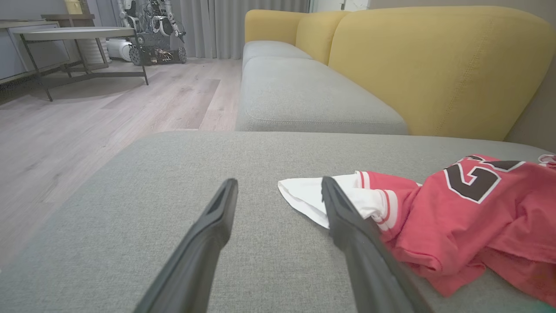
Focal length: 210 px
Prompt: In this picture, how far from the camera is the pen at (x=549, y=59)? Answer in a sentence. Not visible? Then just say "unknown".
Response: unknown

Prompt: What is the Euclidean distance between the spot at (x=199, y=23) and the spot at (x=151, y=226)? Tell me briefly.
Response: Roughly 3797 mm in a straight line.

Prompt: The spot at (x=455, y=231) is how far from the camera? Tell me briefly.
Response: Somewhere near 195 mm.

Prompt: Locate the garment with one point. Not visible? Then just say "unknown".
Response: (x=456, y=217)

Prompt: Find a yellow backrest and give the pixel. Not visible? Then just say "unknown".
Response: (x=434, y=65)

